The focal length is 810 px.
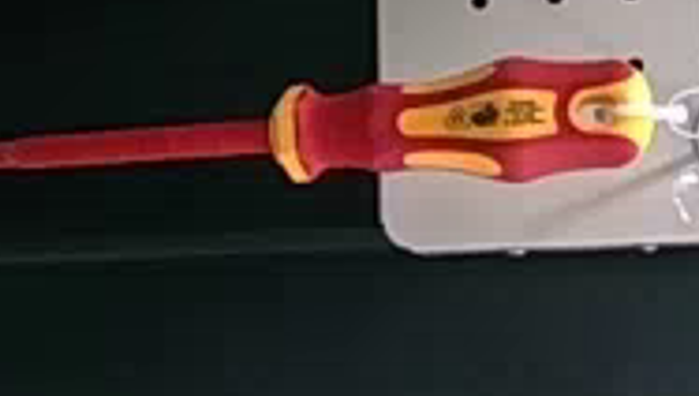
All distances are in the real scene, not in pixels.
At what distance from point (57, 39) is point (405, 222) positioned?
0.211 metres

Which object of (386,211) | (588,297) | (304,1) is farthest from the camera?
(304,1)

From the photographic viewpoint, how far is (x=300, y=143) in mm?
216

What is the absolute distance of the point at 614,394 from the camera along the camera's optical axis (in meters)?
0.332

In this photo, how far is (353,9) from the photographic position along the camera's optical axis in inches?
14.65

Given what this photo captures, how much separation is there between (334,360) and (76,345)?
0.397ft

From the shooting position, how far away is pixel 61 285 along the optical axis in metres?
0.404

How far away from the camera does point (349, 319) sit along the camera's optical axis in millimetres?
366

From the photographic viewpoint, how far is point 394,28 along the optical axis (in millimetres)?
311

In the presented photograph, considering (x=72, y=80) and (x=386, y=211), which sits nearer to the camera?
(x=386, y=211)

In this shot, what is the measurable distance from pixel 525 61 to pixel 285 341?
211 mm

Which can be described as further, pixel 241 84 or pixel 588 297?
pixel 241 84

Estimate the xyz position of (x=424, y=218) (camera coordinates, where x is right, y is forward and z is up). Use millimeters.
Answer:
(28, 299, -7)

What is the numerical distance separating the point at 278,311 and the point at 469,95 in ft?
0.657

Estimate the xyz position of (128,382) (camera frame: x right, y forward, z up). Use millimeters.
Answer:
(-96, 392, -82)

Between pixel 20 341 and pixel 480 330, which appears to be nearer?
pixel 480 330

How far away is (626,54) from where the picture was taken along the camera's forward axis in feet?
0.943

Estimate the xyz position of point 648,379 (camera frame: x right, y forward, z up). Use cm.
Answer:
(12.5, 32.8, -7.6)

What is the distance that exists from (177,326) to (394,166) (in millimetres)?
206

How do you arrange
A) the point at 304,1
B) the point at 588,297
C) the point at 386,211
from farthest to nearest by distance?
the point at 304,1
the point at 588,297
the point at 386,211

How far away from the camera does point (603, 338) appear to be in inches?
13.18

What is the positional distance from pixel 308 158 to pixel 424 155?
3.1cm

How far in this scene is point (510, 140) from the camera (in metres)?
0.198
